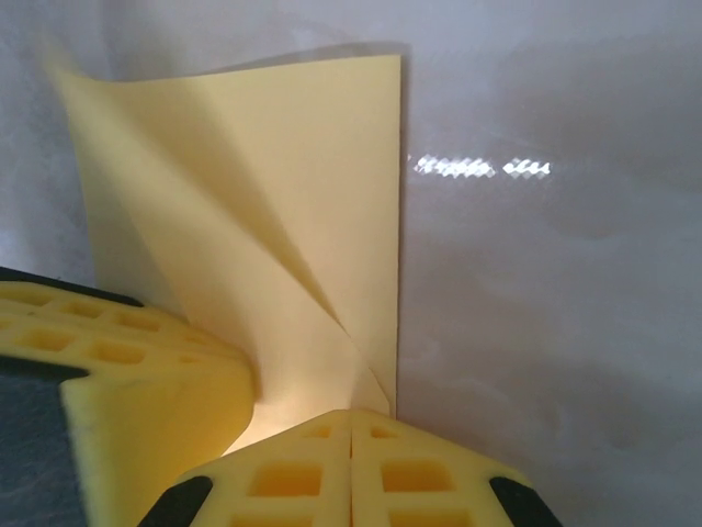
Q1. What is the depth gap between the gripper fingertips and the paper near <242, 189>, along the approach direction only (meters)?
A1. 0.020 meters.

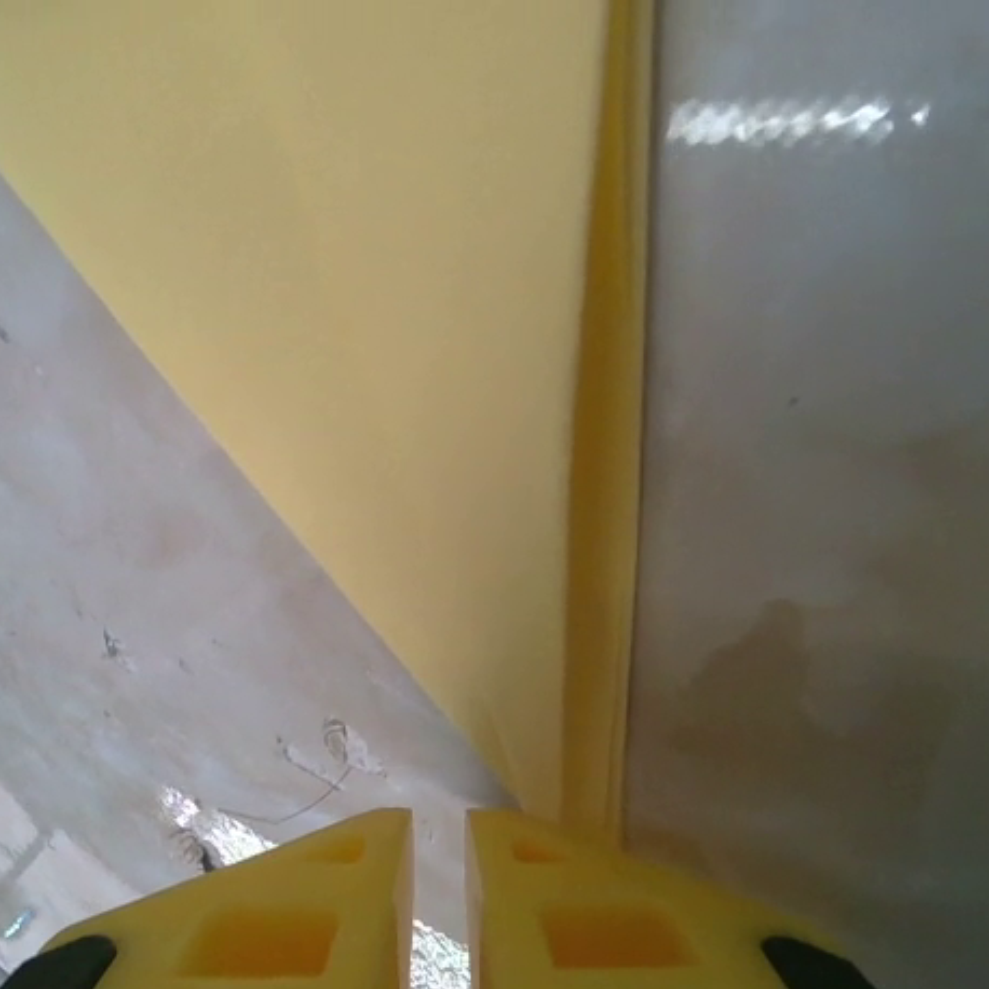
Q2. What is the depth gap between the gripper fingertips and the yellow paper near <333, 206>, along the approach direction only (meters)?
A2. 0.015 meters.

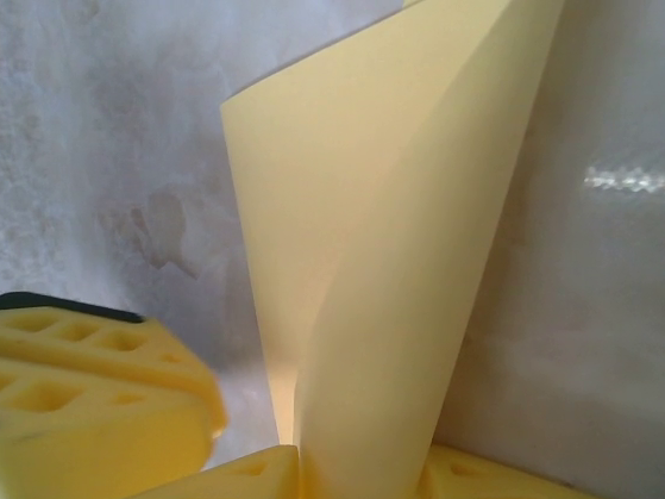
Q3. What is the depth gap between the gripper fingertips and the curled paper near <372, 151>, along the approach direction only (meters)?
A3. 0.015 meters.

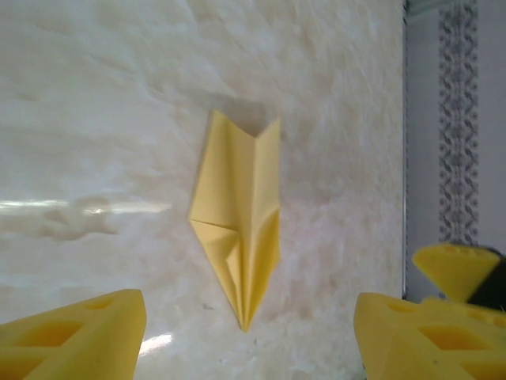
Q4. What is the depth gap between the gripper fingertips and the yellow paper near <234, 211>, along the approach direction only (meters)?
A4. 0.182 meters.

